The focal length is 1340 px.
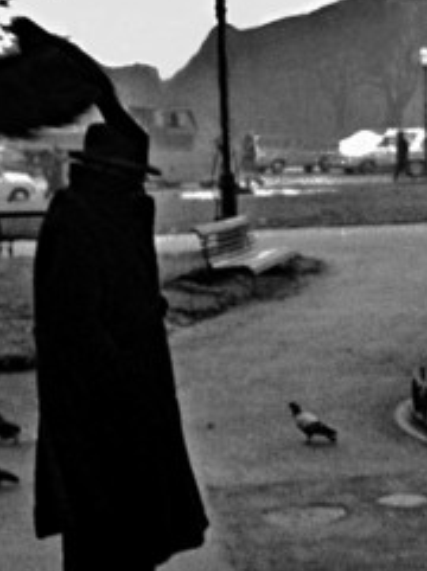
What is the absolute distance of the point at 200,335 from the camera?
1276 cm

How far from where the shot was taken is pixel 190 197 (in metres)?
37.5

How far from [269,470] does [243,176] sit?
41.8 meters

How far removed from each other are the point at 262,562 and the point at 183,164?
42.8 m

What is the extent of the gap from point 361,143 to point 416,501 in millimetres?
53112

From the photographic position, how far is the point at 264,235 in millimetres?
24102

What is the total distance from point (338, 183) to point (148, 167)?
40.2 m

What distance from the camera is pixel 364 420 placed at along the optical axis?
871 centimetres

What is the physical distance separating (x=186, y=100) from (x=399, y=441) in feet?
215

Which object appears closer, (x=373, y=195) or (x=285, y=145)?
(x=373, y=195)

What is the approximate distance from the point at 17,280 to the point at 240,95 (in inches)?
2318

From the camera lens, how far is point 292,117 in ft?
242

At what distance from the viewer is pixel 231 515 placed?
6564 mm

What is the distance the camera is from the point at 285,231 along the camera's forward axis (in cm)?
2503

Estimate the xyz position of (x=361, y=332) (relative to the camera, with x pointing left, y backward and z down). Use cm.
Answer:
(-134, -1222, 43)

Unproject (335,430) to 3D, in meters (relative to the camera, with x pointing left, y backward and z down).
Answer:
(-0.75, -8.34, 0.89)

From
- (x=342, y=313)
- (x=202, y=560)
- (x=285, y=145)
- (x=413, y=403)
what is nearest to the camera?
(x=202, y=560)

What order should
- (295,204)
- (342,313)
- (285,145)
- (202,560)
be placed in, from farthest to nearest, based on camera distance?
(285,145), (295,204), (342,313), (202,560)

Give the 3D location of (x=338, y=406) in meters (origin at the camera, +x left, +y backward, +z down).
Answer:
(-0.84, -9.17, 0.82)

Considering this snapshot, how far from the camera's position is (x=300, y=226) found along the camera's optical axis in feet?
85.4

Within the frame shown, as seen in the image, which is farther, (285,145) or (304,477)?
(285,145)

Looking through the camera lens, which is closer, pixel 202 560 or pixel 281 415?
pixel 202 560

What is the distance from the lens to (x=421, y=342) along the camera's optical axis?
455 inches
